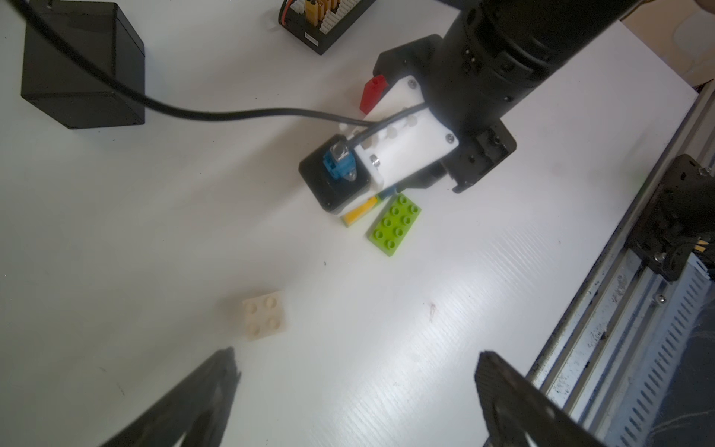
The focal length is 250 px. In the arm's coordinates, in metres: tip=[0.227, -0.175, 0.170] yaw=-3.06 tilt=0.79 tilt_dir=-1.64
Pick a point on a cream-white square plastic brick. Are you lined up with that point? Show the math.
Cream-white square plastic brick: at (261, 309)
Going straight down, the gripper lands at: (331, 327)
Error right in the picture: about -0.060 m
Error up in the picture: about 0.016 m
Picture right, in the arm's axes = (cos(yaw), sin(yaw)) = (cos(-3.06), sin(-3.06)) = (-0.997, -0.082)
Picture up, in the arm's axes = (-sin(yaw), cos(yaw)) = (0.082, -0.997)
Move = error right * picture right + error up * picture up = -0.060 * (-0.997, -0.082) + 0.016 * (0.082, -0.997) = (0.061, -0.011) m
New position = tip + move = (0.227, -0.175) + (0.061, -0.011) = (0.288, -0.186) m
Length of the move = sqrt(0.061^2 + (-0.011)^2) = 0.062 m
Lined up (within 0.02 m)? 0.062 >= 0.02, so no
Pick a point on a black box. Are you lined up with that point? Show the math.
Black box: at (93, 25)
Going straight down, the gripper lands at: (331, 327)
Error right in the picture: about -0.231 m
Error up in the picture: about 0.252 m
Picture right, in the arm's axes = (cos(yaw), sin(yaw)) = (cos(-3.06), sin(-3.06)) = (-0.997, -0.082)
Picture up, in the arm's axes = (-sin(yaw), cos(yaw)) = (0.082, -0.997)
Move = error right * picture right + error up * picture up = -0.231 * (-0.997, -0.082) + 0.252 * (0.082, -0.997) = (0.251, -0.232) m
New position = tip + move = (0.227, -0.175) + (0.251, -0.232) = (0.478, -0.407) m
Length of the move = sqrt(0.251^2 + (-0.232)^2) = 0.342 m
Lined up (within 0.02 m)? 0.342 >= 0.02, so no
